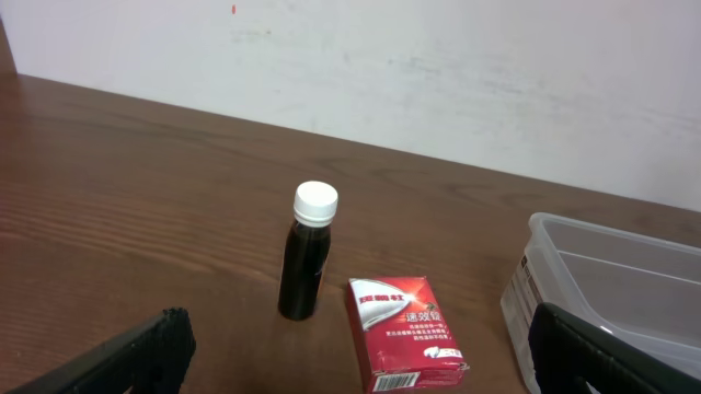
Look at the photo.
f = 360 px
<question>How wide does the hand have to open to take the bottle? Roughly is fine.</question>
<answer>About 3 centimetres across.</answer>
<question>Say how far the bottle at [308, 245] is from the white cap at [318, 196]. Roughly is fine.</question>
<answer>Looks like 4 centimetres.</answer>
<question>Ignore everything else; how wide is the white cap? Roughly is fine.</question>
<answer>Probably around 3 centimetres.</answer>
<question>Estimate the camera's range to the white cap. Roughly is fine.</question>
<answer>Close to 24 centimetres.</answer>
